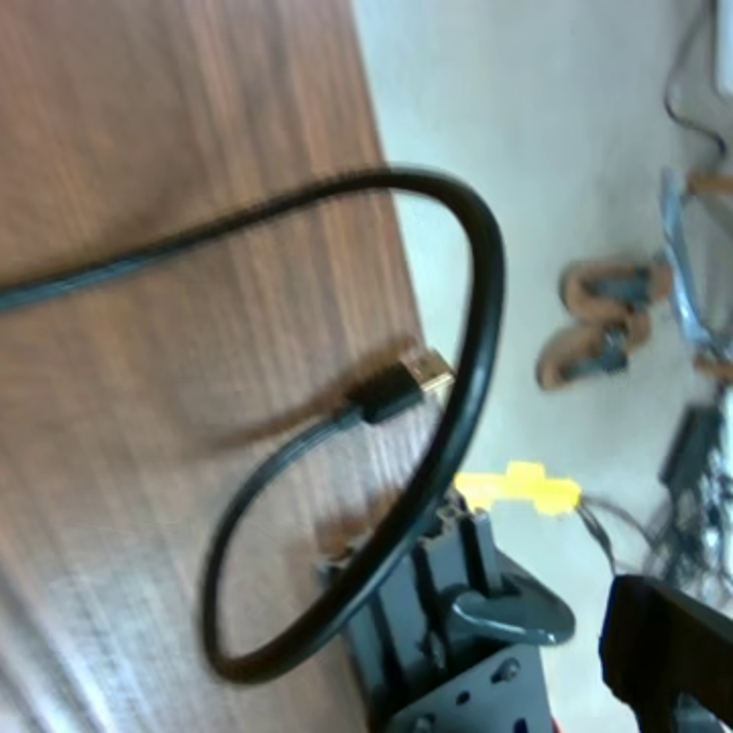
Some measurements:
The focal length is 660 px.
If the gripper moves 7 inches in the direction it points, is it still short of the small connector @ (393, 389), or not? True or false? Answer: false
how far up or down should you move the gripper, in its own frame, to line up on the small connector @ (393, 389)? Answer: Shift 1.1 inches down.
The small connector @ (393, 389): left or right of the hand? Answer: Right, I think.
